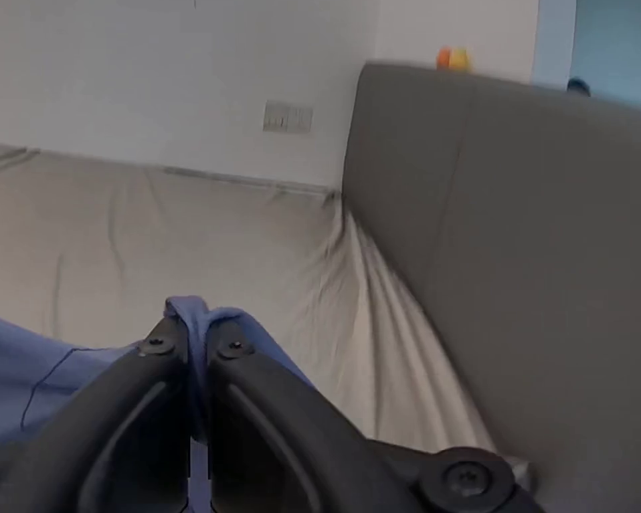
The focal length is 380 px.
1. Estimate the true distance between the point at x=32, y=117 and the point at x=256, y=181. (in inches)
Somewhere around 36.7 inches.
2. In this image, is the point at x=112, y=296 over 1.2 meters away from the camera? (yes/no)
no
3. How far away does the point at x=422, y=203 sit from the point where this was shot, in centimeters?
Somewhere near 86.2 centimeters.
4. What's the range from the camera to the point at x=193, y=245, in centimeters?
About 90.0 centimeters.
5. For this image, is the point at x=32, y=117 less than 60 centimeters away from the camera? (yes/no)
no
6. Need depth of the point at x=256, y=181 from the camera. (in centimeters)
About 138.5 centimeters.
